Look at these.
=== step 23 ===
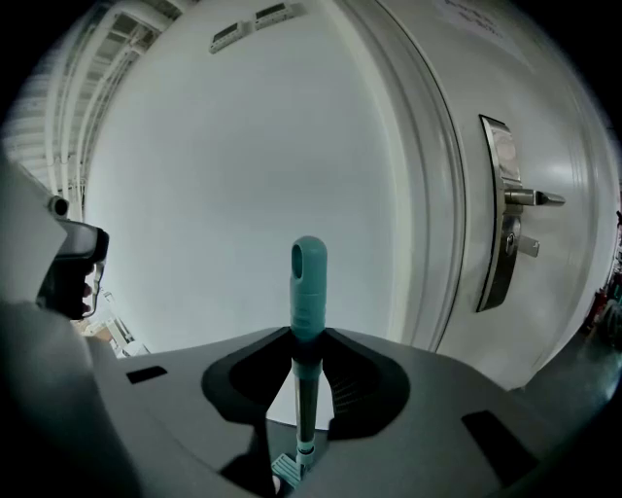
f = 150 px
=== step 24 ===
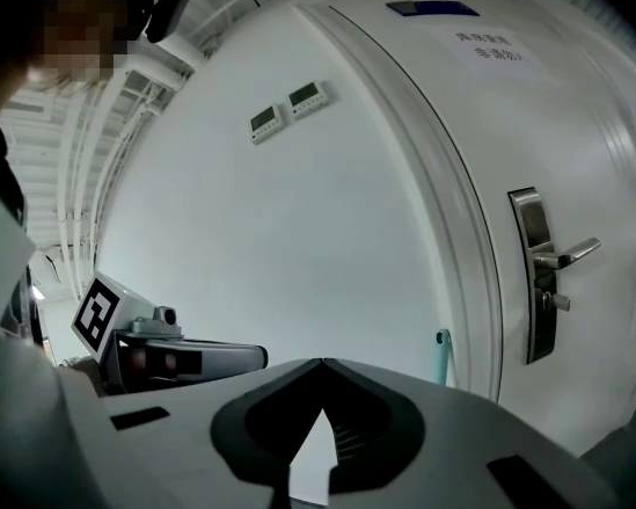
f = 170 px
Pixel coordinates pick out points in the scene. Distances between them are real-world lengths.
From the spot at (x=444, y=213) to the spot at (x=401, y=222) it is 6.9 centimeters.
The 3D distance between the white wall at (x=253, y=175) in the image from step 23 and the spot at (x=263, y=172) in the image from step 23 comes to 1.8 centimeters.
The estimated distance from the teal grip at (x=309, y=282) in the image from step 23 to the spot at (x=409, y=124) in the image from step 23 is 19.7 centimeters.
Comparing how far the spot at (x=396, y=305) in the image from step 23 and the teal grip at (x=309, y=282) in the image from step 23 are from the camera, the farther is the spot at (x=396, y=305) in the image from step 23.
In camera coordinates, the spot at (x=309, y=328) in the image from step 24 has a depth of 33.5 centimeters.
